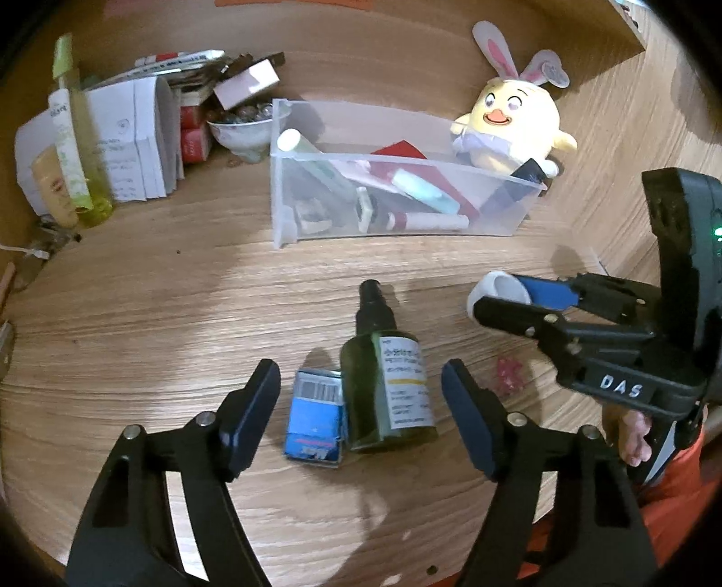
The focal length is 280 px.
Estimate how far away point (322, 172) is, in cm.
16.5
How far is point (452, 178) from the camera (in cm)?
19.4
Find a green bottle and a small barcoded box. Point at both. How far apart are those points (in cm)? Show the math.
Green bottle: at (389, 414), depth: about 10.1 cm
Small barcoded box: at (314, 433), depth: about 11.9 cm
Gap across the image: about 3.8 cm
Depth gap = 11.9 - 10.1 = 1.8 cm
Distance = sqrt(gap across the image^2 + depth gap^2) = sqrt(3.8^2 + 1.8^2) = 4.2 cm
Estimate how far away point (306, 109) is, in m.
0.25
